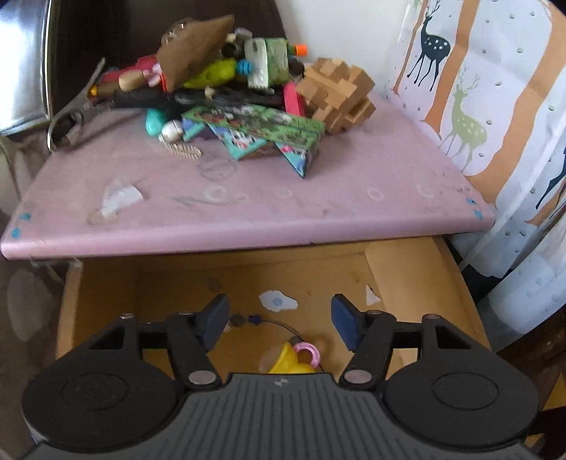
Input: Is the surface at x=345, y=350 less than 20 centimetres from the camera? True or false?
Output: false
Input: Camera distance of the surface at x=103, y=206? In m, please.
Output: It's about 0.158 metres away.
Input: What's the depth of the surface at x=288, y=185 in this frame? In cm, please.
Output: It's about 19.4 centimetres away.
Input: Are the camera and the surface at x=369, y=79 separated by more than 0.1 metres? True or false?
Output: true
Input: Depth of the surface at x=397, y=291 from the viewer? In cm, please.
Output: It's about 32.0 centimetres away.
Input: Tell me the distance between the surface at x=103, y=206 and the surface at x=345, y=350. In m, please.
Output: Just about 0.306 metres.
